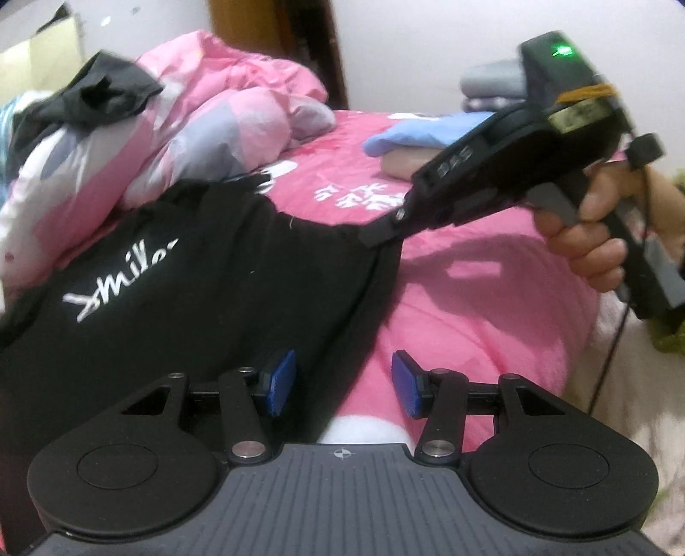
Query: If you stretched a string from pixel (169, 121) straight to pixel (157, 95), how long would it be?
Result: About 5.9 centimeters.
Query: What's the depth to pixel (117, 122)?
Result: About 38.4 centimeters.
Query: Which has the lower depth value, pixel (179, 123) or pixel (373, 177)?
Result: Pixel (373, 177).
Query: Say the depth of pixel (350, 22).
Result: About 150.5 centimeters.
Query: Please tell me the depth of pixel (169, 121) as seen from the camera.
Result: About 48.2 centimeters.
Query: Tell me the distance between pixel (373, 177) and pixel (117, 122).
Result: About 43.3 centimeters.
